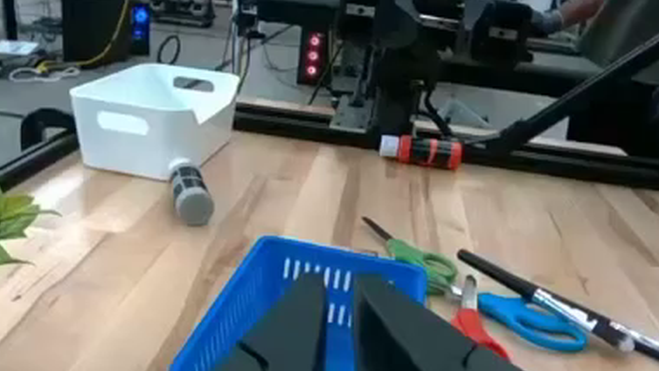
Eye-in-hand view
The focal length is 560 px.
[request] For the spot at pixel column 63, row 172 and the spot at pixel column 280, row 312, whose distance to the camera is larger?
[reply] spot at pixel column 63, row 172
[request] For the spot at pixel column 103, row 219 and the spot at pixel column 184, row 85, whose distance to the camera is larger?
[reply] spot at pixel column 184, row 85
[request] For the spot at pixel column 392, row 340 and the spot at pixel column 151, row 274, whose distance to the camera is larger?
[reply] spot at pixel column 151, row 274
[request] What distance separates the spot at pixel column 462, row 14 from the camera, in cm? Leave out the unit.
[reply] 57.1
